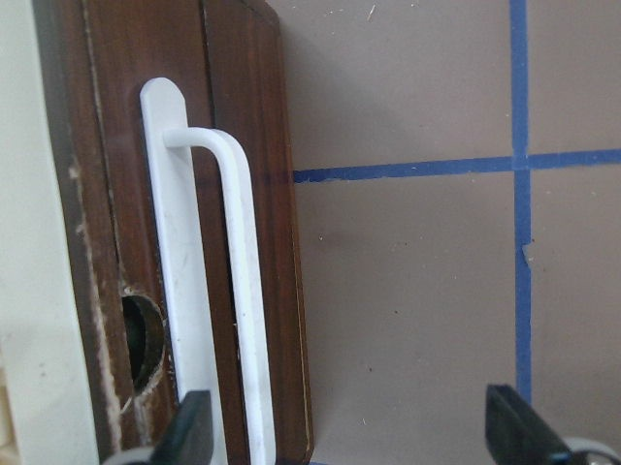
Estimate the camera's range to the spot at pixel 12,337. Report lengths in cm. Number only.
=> 13
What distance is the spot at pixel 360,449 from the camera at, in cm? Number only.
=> 36
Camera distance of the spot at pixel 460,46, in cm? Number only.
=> 29
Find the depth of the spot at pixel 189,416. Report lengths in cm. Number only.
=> 13
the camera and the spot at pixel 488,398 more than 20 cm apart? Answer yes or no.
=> no
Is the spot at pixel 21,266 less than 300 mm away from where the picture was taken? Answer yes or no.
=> yes
